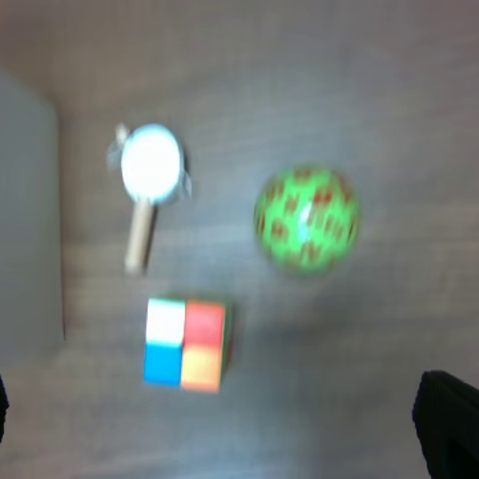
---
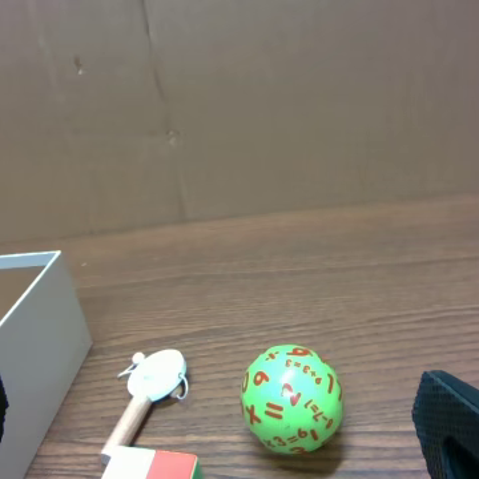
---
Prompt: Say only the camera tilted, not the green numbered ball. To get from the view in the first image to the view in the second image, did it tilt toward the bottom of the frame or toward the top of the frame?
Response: toward the top of the frame

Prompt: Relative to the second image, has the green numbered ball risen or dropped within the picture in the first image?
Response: risen

